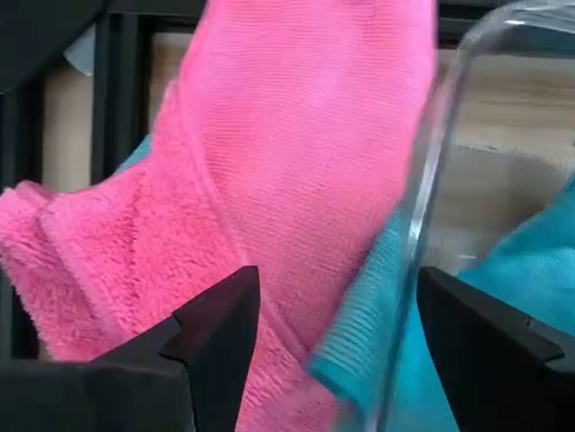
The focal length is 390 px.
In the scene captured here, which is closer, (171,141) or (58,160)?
(171,141)

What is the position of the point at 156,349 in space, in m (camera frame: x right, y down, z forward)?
(-0.021, 0.021, 0.062)

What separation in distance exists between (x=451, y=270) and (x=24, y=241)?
0.662 ft

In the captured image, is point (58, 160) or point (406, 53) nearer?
point (406, 53)

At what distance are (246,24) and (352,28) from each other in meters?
0.047

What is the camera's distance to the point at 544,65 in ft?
0.672

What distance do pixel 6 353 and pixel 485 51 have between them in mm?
304

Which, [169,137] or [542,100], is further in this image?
[542,100]

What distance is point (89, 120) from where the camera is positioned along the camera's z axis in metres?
0.212

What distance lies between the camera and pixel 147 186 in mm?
159

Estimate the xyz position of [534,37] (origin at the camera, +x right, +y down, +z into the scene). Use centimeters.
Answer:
(13.5, -9.7, 20.3)

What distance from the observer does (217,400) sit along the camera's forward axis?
0.071 meters

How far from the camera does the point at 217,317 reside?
7.3cm

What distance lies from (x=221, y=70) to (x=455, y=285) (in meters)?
0.133

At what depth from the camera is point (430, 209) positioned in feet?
0.686

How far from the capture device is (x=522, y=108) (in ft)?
0.676

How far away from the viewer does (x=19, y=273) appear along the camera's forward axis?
0.164m

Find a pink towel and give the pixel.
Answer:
[280, 180]
